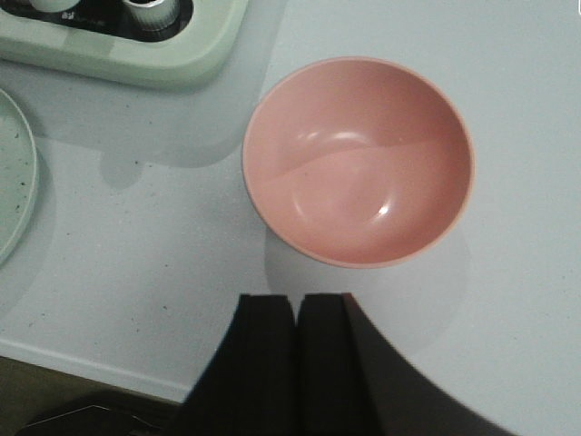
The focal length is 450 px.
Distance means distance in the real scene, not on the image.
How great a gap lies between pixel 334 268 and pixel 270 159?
3.30 inches

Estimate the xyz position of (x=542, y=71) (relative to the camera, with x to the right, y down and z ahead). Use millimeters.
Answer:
(195, -104, 346)

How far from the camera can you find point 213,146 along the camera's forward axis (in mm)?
329

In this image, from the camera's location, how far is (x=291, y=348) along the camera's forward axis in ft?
0.301

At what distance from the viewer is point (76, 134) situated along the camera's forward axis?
1.088ft

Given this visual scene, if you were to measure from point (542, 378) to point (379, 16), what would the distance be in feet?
0.938

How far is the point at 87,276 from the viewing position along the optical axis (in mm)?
298

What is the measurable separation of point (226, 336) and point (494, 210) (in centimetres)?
26.7

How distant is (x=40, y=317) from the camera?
290mm

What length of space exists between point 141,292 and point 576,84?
1.153 ft

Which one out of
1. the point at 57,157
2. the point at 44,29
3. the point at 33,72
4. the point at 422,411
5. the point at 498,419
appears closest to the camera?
the point at 422,411

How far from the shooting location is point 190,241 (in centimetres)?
30.6

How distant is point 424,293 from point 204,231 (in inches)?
6.00

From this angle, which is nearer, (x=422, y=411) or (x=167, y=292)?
(x=422, y=411)

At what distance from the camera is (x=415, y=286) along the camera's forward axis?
0.963 ft

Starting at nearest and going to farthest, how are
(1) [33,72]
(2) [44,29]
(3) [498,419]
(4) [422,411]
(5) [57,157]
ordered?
(4) [422,411]
(3) [498,419]
(2) [44,29]
(5) [57,157]
(1) [33,72]

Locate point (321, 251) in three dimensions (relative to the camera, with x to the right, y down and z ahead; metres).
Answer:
(0.022, 0.028, 0.286)

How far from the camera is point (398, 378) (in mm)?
77

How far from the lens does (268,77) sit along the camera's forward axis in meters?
0.348

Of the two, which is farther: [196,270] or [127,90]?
[127,90]

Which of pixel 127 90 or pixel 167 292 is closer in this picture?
pixel 167 292

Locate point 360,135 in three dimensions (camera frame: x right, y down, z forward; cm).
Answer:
(4.8, -4.8, 29.8)

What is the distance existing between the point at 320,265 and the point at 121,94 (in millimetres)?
199
